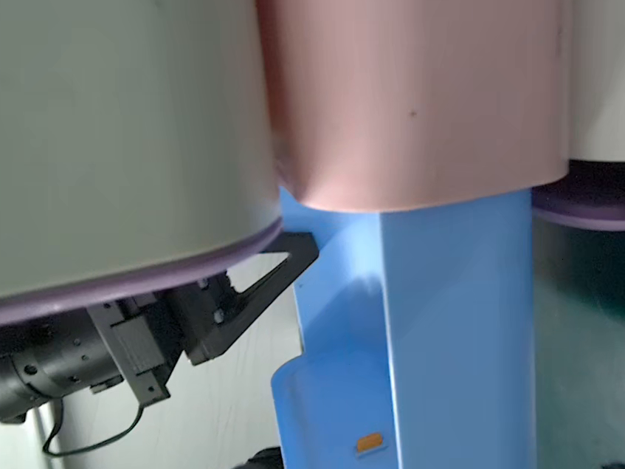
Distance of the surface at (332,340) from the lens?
Maybe 31.9 cm.
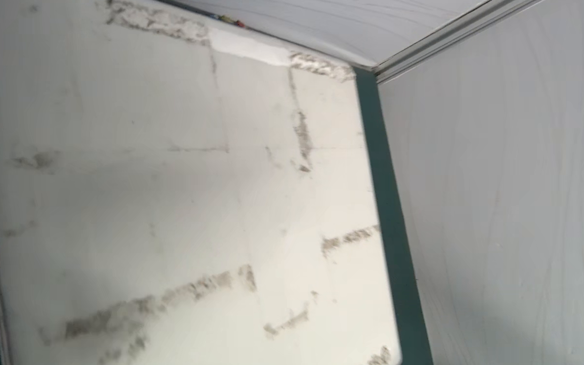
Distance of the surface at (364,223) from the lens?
Maybe 19.4 cm.
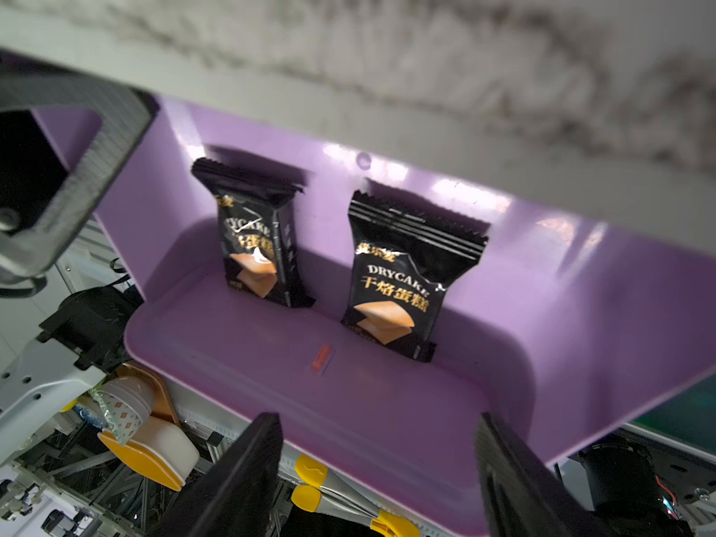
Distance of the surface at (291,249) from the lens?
Maybe 16.9 cm.
